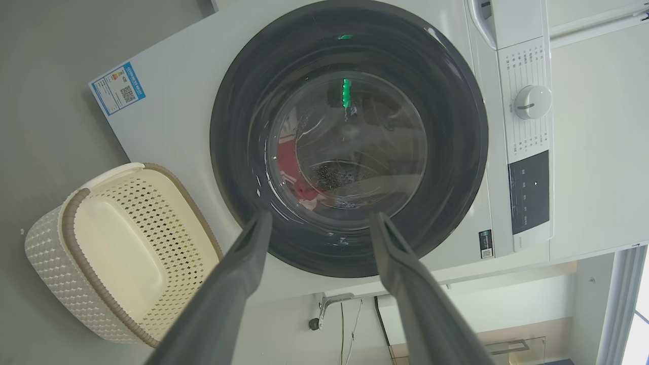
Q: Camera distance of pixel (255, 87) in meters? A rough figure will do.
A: 0.38
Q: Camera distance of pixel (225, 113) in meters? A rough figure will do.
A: 0.38
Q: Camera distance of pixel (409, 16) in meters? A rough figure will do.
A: 0.32
